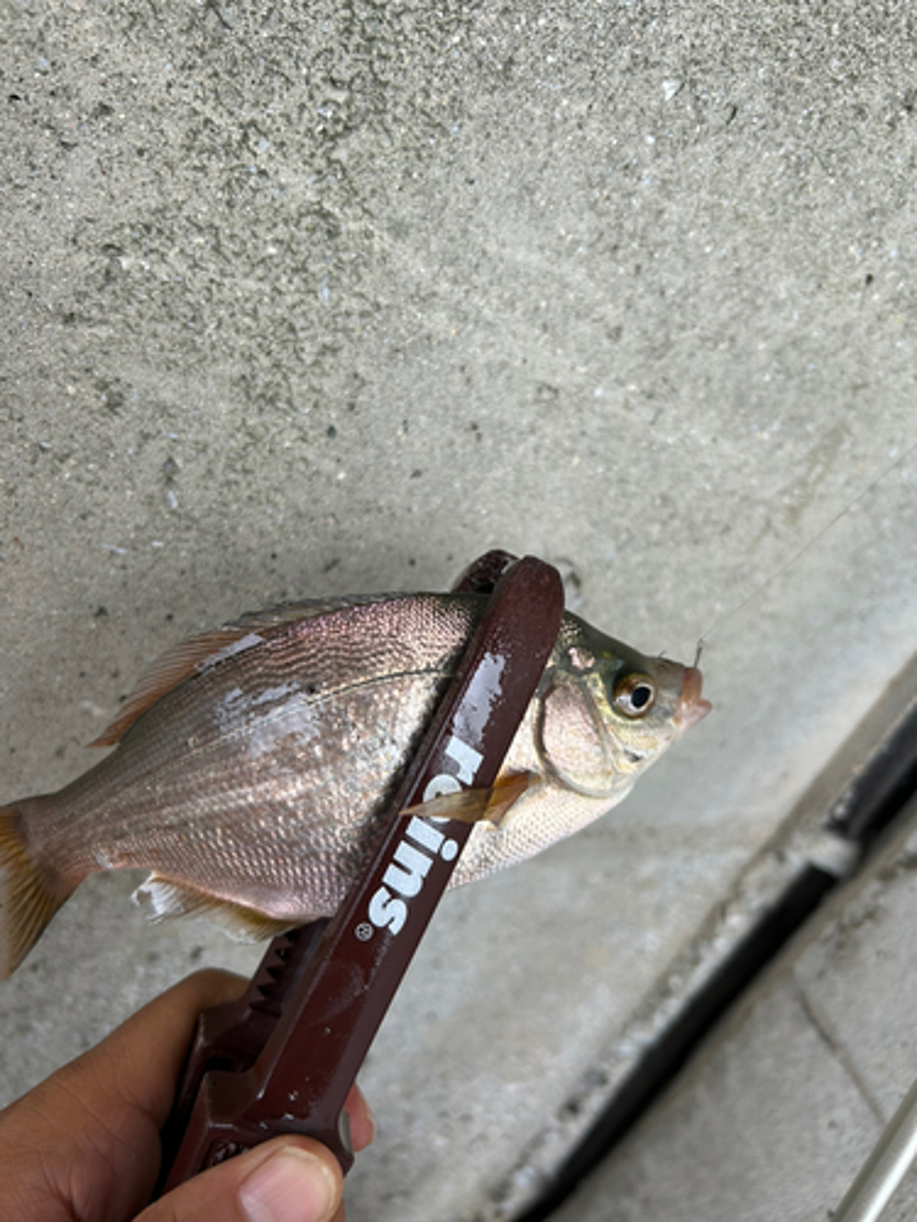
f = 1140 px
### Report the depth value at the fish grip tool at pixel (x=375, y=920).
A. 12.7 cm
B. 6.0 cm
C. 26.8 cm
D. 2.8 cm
C

